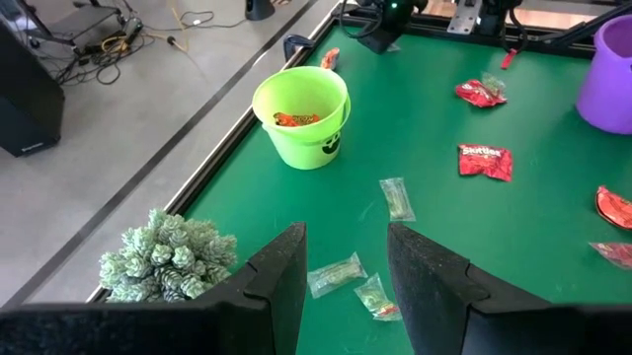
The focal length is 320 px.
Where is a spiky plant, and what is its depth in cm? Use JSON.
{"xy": [174, 257], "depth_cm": 32.5}
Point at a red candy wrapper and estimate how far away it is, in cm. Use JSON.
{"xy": [484, 159], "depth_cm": 51.1}
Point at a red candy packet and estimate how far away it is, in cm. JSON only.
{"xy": [613, 206], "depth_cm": 43.3}
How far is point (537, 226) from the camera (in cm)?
44.3
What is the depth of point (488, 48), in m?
0.695
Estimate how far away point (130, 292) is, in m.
0.319
